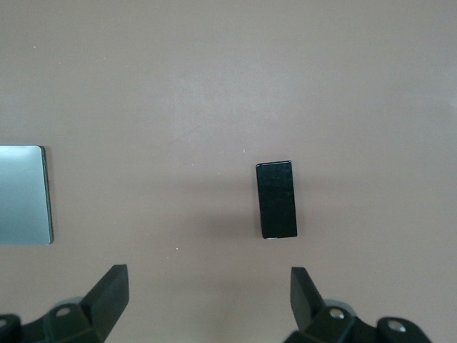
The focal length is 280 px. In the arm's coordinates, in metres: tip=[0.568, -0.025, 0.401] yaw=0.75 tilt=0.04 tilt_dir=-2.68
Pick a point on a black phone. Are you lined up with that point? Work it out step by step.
Black phone: pixel (275, 178)
Going straight down, the gripper lands at: (230, 181)
Error right in the picture ≈ 0.090 m
Error up in the picture ≈ 0.006 m
Picture right, in the arm's axes = (cos(yaw), sin(yaw)) = (cos(0.75), sin(0.75)) = (0.732, 0.682)
Picture up, in the arm's axes = (-sin(yaw), cos(yaw)) = (-0.682, 0.732)
Move = error right × picture right + error up × picture up = 0.090 × (0.732, 0.682) + 0.006 × (-0.682, 0.732) = (0.062, 0.066) m
New position = tip + move = (0.568, -0.025) + (0.062, 0.066) = (0.630, 0.041) m
Length of the move = √(0.062² + 0.066²) = 0.091 m
Lined up (within 0.02 m)? 0.091 ≥ 0.02, so no
